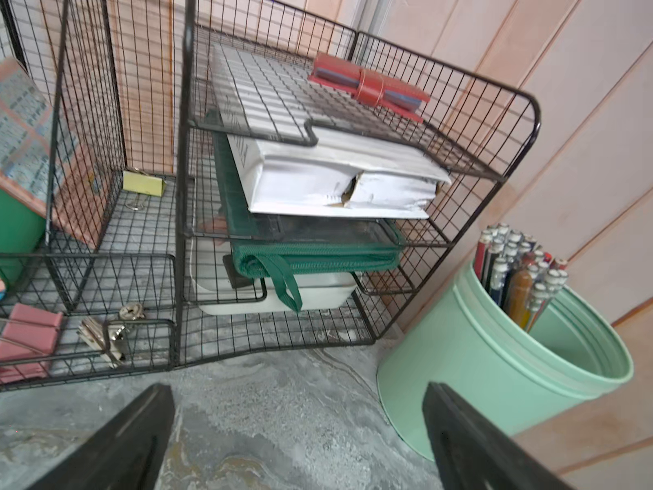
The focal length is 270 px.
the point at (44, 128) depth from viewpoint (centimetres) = 28.1
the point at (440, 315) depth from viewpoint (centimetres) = 22.9
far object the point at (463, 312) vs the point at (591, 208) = point at (591, 208)
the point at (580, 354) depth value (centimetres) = 22.7
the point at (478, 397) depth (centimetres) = 20.5
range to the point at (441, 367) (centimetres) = 22.3
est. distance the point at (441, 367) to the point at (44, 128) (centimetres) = 46.0
